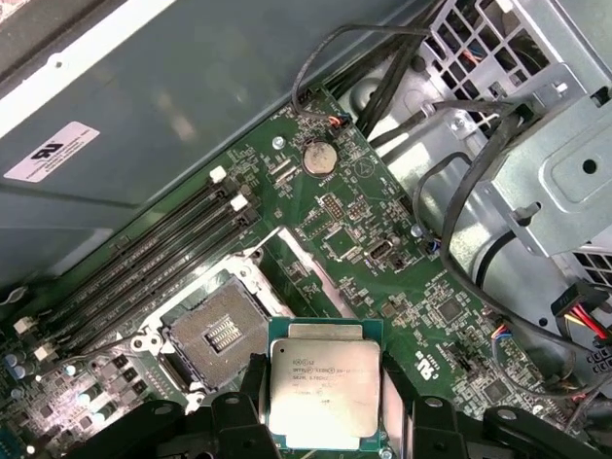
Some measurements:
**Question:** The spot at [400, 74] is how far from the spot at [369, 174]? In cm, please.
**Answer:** 6.7 cm

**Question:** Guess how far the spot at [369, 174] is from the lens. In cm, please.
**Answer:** 23.9 cm

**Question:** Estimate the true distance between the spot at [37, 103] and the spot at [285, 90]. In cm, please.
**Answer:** 15.3 cm

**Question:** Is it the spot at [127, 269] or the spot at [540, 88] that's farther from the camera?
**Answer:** The spot at [127, 269]

